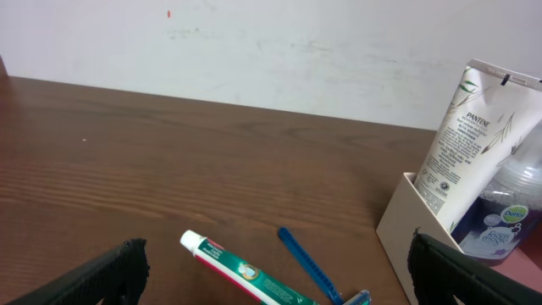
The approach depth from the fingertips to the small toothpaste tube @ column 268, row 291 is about 3.8 inches.
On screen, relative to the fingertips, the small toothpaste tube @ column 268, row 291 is lower.
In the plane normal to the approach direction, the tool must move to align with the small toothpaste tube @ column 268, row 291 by 0.2 inches left and 5.8 inches down.
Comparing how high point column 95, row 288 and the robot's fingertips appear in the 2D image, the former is lower.
